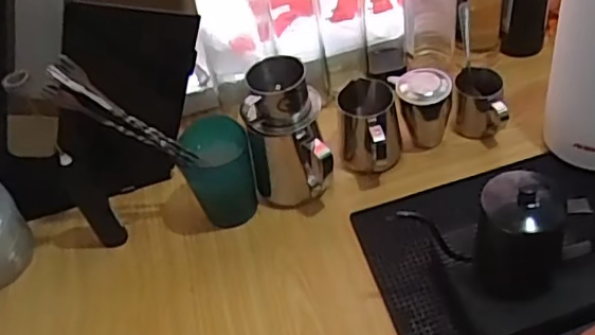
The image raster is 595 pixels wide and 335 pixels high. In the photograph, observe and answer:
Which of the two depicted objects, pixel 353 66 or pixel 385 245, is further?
pixel 353 66

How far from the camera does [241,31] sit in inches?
30.24

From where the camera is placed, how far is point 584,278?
558 mm

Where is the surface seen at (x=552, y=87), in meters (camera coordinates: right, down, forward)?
(0.276, -0.086, 0.654)

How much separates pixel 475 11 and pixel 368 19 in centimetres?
14.0

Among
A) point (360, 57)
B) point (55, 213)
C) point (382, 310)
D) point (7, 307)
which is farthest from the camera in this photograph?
point (360, 57)

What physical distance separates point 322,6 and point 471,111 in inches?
9.03

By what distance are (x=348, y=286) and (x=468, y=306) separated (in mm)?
132

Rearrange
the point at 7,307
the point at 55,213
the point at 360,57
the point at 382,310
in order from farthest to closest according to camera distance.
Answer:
the point at 360,57, the point at 55,213, the point at 7,307, the point at 382,310

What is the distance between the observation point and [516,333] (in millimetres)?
545

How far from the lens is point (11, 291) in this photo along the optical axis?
0.71 m

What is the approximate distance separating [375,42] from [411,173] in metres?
0.21

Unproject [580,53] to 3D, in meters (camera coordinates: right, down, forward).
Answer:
(0.289, -0.116, 0.611)

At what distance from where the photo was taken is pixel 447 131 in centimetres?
76.9

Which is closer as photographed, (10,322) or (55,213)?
(10,322)

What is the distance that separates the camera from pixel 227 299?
2.172ft

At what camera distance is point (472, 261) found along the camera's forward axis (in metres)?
0.58

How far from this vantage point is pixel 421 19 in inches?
32.80

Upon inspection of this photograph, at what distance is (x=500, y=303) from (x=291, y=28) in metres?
0.44

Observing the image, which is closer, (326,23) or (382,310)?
(382,310)

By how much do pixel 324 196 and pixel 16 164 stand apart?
339 mm

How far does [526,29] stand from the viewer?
834mm

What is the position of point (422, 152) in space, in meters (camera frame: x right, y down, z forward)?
(0.152, -0.019, 0.750)
